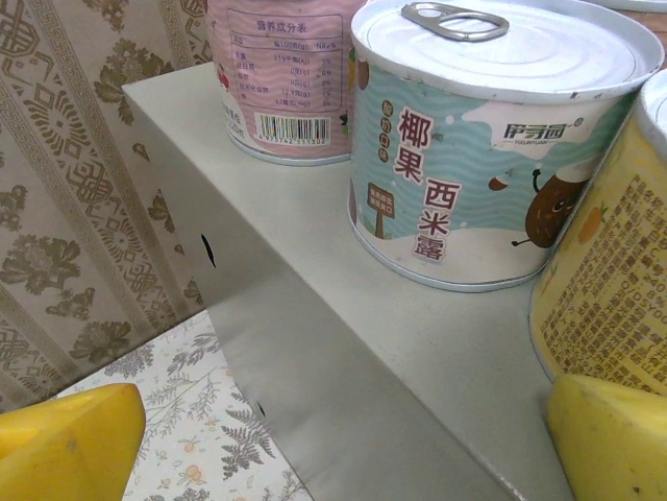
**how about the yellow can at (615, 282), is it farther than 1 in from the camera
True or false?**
true

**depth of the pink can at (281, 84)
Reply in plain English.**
As far as I can tell, the pink can at (281, 84) is 5.7 in from the camera.

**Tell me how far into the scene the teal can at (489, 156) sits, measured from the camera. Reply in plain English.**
Looking through the camera, the teal can at (489, 156) is about 3.6 in away.

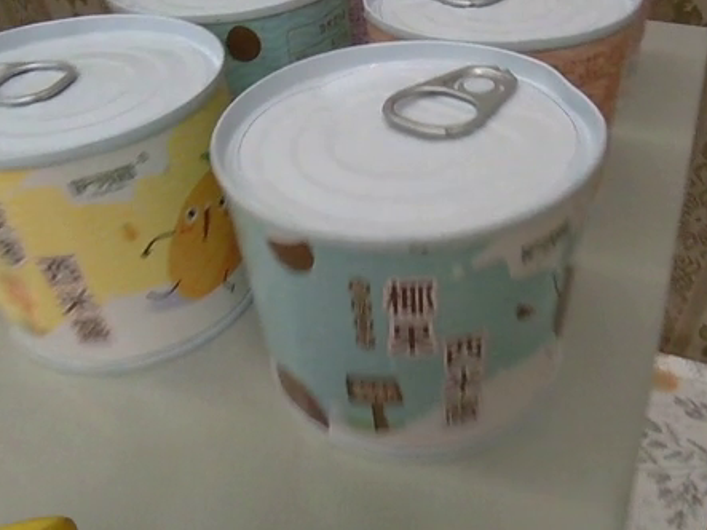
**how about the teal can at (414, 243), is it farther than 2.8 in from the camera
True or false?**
true

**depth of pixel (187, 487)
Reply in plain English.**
As far as I can tell, pixel (187, 487) is 5.3 in from the camera.

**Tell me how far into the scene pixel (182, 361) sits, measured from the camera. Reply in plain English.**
Looking through the camera, pixel (182, 361) is about 6.4 in away.

